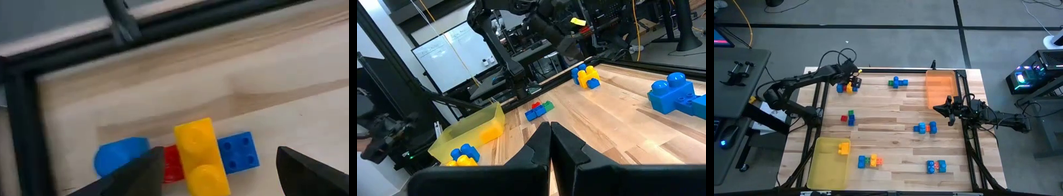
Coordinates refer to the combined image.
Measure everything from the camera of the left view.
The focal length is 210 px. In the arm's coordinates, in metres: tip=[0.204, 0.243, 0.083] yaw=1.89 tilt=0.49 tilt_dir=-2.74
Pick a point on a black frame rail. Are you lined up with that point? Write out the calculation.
Black frame rail: pixel (31, 112)
Spot straight below the gripper: (220, 155)
Offset right in the picture: about -0.182 m
Offset up in the picture: about 0.041 m
Picture right, in the arm's axes = (cos(yaw), sin(yaw)) = (cos(1.89), sin(1.89)) = (-0.314, 0.949)
Picture up, in the arm's axes = (-sin(yaw), cos(yaw)) = (-0.949, -0.314)
Move = offset right * picture right + offset up * picture up = -0.182 * (-0.314, 0.949) + 0.041 * (-0.949, -0.314) = (0.018, -0.186) m
Goal = tip + move = (0.204, 0.243) + (0.018, -0.186) = (0.222, 0.057) m
Length of the move = sqrt(0.018^2 + (-0.186)^2) = 0.187 m
Lined up (within 0.02 m)? 0.187 >= 0.02, so no
